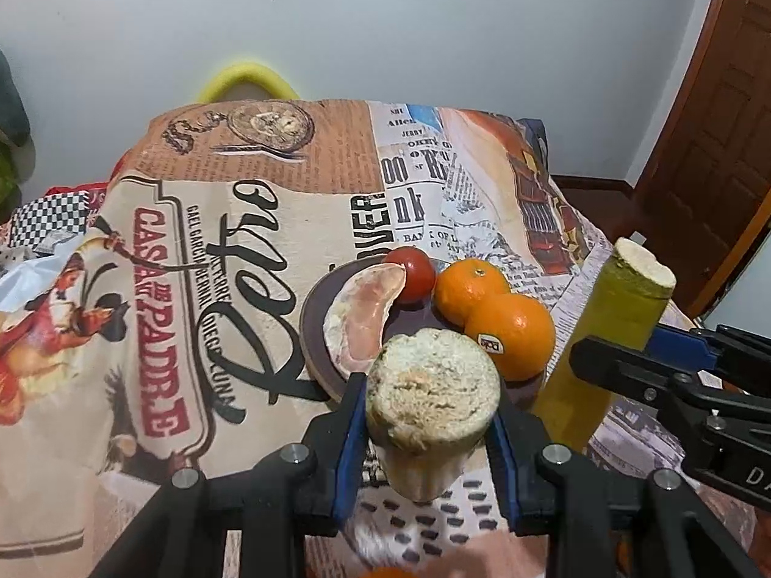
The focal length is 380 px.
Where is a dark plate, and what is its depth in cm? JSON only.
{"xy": [404, 319], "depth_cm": 31.4}
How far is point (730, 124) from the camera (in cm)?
130.8
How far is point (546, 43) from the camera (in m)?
1.252
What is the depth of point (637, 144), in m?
1.891
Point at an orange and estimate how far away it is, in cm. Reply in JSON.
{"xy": [513, 327], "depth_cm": 24.8}
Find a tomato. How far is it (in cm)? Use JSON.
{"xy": [421, 275], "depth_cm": 31.0}
